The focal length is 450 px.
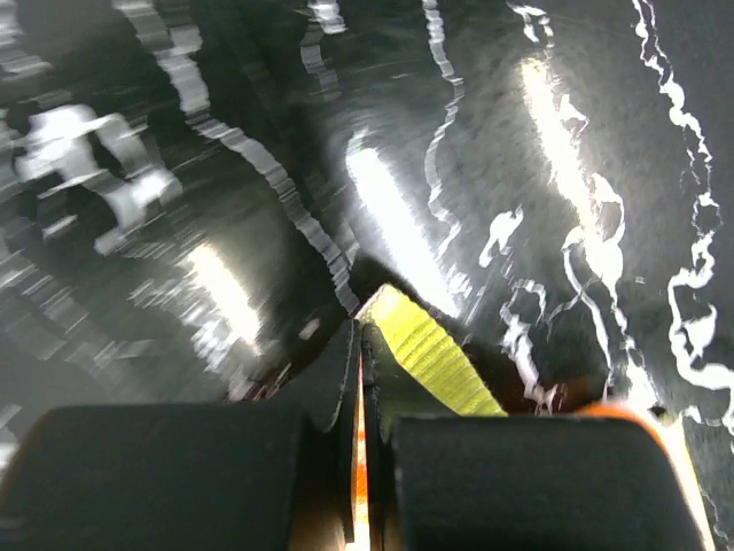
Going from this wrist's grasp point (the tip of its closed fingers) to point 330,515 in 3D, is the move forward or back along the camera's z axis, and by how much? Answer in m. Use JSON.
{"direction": "back", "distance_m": 0.085}

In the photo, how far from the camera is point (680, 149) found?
0.169 metres

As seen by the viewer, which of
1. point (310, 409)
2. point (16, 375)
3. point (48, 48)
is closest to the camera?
point (310, 409)

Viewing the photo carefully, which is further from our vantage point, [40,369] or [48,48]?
[40,369]

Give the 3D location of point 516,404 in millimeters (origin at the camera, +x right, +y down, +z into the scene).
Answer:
(65, 55, 195)

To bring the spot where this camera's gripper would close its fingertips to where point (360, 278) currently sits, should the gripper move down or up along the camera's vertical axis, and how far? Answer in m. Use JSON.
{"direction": "up", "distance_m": 0.020}

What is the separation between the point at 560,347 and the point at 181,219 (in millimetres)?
157

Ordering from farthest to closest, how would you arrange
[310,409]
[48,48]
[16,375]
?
[16,375], [48,48], [310,409]

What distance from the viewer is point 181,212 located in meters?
0.152

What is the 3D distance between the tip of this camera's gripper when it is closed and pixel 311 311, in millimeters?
29

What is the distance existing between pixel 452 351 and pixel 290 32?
0.126 m

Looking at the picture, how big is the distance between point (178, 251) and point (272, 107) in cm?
5.9

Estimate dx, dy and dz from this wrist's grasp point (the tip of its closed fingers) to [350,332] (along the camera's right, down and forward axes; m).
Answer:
(-0.003, -0.004, -0.018)

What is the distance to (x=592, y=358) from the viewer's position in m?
0.193

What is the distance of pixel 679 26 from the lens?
15.4 centimetres

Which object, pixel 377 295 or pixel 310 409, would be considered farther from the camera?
pixel 377 295

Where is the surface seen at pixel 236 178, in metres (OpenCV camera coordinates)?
(-0.044, -0.034, 0.150)

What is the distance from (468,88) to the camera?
15.1 cm

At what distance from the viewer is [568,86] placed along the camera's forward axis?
15.6 cm

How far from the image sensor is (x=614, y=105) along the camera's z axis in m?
0.160

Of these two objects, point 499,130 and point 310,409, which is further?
point 499,130

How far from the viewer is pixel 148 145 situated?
144 millimetres

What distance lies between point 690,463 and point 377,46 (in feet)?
0.797

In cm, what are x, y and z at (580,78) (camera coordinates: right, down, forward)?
(7.4, -7.1, 15.5)

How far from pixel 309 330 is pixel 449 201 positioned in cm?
7.1

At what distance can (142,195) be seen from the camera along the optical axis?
0.486 ft

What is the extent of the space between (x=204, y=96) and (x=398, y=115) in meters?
0.063
